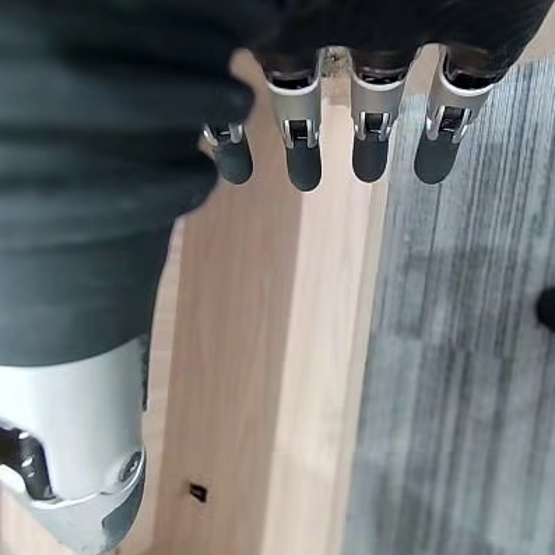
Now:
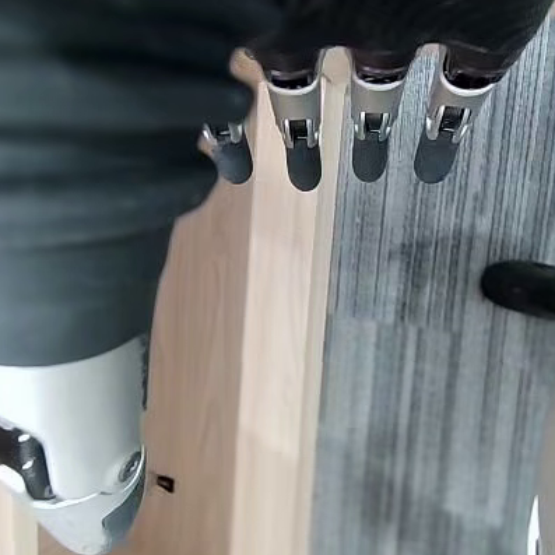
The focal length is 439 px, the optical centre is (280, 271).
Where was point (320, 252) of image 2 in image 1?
[366, 268]
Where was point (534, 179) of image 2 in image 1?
out of view
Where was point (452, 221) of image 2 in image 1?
[507, 242]
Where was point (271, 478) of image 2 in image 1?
[307, 497]
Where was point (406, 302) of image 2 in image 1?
[454, 324]
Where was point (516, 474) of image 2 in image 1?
out of view
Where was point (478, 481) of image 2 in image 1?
[526, 515]
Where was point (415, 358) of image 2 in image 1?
[462, 382]
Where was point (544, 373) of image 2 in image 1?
out of view
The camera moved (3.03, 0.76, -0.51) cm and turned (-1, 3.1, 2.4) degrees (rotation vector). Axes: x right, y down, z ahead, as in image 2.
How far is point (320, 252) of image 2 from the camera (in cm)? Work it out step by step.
Same point in image 1: (366, 268)
Lens distortion: small
With the camera's turn undone = (366, 268) rotated by (1, -3.1, -2.4) degrees = (341, 257)
Disparity in x = 341 - 320 = 21 px
Pixels from centre = 341 - 280 = 61 px
Depth = (focal length * move right - pixels from centre * move ahead) / disparity = (439 * 3.03 - 61 * (-0.51)) / 21 = (1330.17 - (-31.11)) / 21 = 1361.28 / 21 = 64.8 cm
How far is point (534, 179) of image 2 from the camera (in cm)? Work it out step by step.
Same point in image 1: out of view, so can't triangulate
Depth ≈ 53.8 cm
